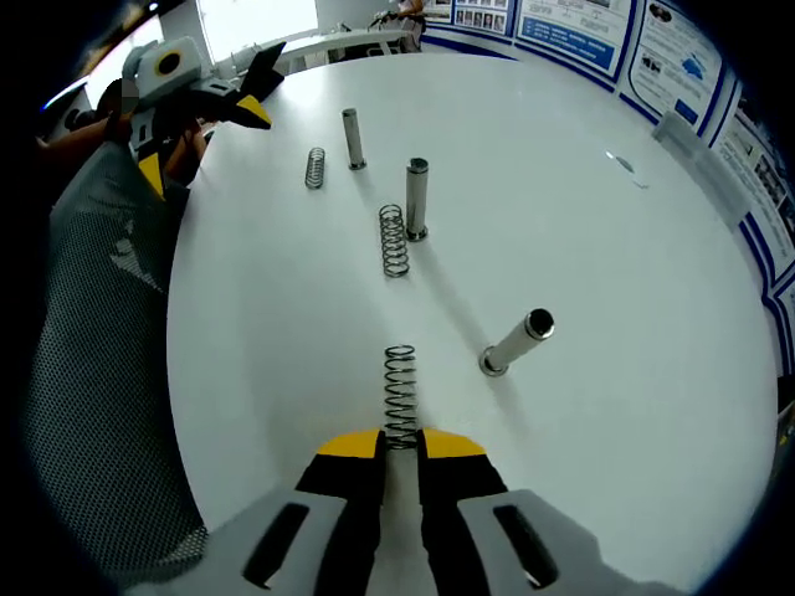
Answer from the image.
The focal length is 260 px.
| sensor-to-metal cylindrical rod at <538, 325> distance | 8.2 centimetres |
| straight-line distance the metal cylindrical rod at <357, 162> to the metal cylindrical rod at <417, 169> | 11.2 centimetres |
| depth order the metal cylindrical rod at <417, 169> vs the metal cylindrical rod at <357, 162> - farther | The metal cylindrical rod at <357, 162> |
